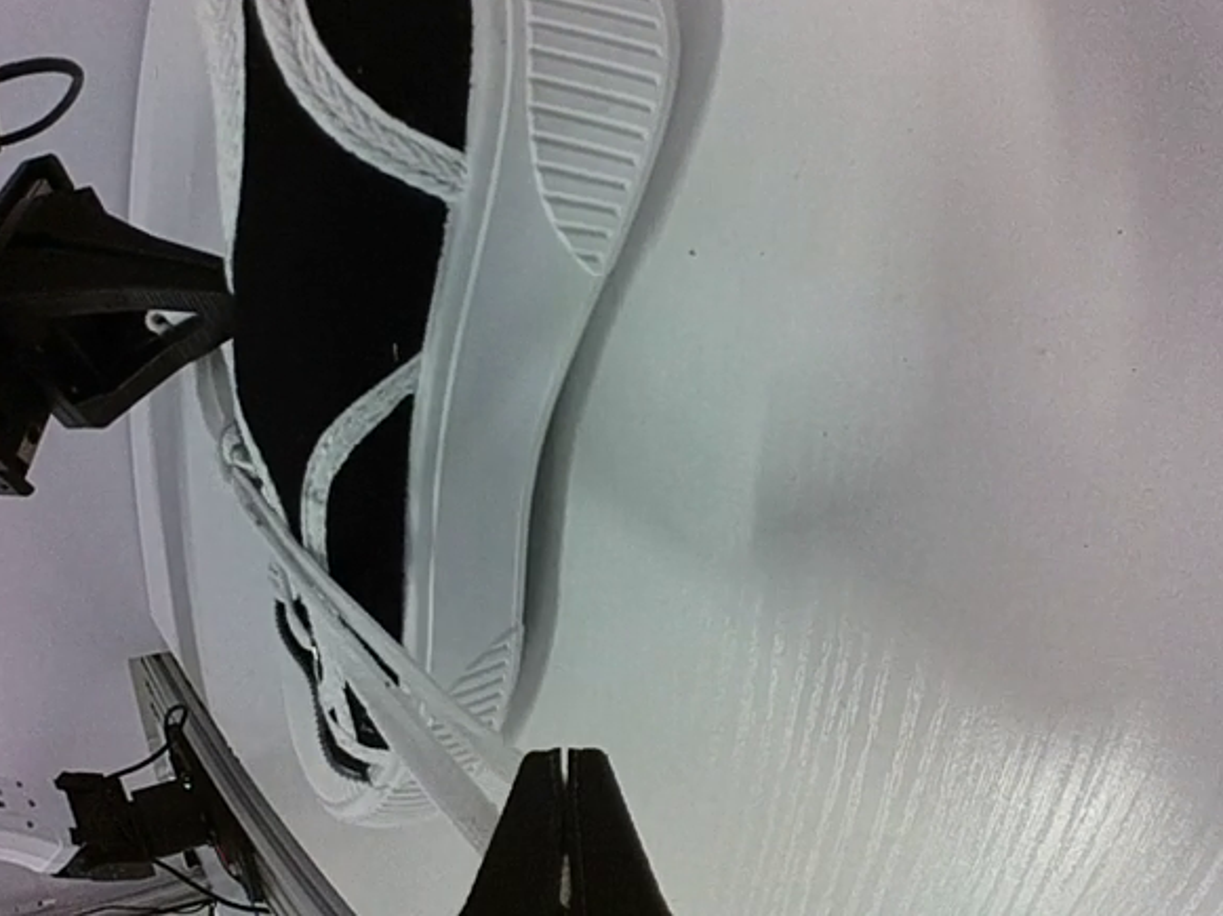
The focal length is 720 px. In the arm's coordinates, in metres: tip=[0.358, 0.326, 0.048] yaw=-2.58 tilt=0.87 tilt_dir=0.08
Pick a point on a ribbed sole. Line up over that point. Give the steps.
Ribbed sole: at (556, 158)
Spot straight below the gripper: (773, 658)
Error right in the image ≈ -0.025 m
Error up in the image ≈ 0.092 m
Image right, in the arm's axes = (cos(yaw), sin(yaw)) = (cos(-2.58), sin(-2.58)) = (-0.846, -0.533)
Image up, in the arm's axes = (-sin(yaw), cos(yaw)) = (0.533, -0.846)
Move = error right × image right + error up × image up = -0.025 × (-0.846, -0.533) + 0.092 × (0.533, -0.846) = (0.070, -0.065) m
New position = tip + move = (0.358, 0.326) + (0.070, -0.065) = (0.428, 0.261) m
Distance to move = √(0.070² + (-0.065)²) = 0.096 m
Already lined up (within 0.02 m)? 0.096 ≥ 0.02, so no
